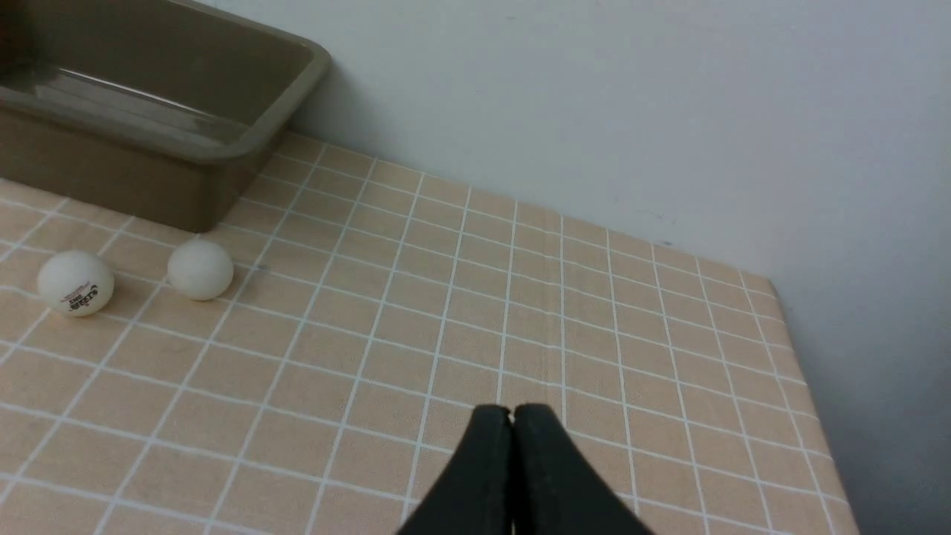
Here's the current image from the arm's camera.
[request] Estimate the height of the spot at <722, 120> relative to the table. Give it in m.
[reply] 0.141
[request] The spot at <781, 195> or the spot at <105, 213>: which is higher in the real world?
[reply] spot at <781, 195>
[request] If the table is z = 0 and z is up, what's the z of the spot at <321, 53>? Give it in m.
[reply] 0.090
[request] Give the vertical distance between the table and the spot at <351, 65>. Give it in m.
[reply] 0.081
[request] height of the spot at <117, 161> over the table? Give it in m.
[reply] 0.056
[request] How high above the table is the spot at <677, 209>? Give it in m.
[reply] 0.044
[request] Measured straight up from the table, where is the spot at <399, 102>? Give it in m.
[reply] 0.061
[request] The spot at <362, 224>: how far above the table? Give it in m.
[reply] 0.000
